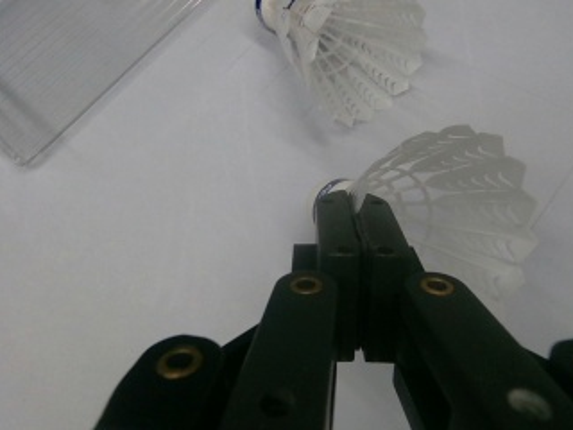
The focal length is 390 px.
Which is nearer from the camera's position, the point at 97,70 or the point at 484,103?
the point at 484,103

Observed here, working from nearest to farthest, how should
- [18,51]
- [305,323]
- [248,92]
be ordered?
1. [305,323]
2. [248,92]
3. [18,51]

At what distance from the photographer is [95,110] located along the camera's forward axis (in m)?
0.244

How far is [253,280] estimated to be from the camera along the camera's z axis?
17.6 cm

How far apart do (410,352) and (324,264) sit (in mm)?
24

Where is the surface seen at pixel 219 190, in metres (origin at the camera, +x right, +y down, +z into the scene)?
(-0.033, -0.012, 0.200)

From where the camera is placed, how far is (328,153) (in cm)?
19.2

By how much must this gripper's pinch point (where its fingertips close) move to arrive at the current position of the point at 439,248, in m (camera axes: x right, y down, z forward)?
(0.038, 0.006, 0.027)

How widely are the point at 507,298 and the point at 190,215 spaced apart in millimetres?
147

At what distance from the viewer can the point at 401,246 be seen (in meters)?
0.082

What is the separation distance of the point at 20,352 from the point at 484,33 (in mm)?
280

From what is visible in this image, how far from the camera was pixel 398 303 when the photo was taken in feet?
0.253

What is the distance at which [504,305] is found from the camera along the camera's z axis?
14.5 cm

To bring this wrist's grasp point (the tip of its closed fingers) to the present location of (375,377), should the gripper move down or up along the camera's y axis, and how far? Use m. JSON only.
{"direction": "down", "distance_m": 0.056}

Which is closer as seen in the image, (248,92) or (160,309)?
(160,309)

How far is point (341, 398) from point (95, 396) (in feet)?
0.348

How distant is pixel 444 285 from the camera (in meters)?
0.072

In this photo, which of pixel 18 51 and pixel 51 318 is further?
pixel 18 51

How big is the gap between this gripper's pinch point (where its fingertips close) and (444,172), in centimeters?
5.4

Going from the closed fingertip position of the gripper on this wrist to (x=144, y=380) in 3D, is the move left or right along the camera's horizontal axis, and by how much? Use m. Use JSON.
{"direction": "left", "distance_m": 0.038}

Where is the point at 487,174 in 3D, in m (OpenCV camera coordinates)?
(0.073, -0.015, 0.135)

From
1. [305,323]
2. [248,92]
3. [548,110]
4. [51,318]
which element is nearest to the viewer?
[305,323]

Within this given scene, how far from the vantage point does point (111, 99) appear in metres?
0.245

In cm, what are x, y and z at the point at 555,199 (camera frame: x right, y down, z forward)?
(11.5, -0.6, 15.6)

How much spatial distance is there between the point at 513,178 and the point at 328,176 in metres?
0.081

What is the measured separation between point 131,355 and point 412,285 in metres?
0.149

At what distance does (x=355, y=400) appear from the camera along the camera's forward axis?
0.147 meters
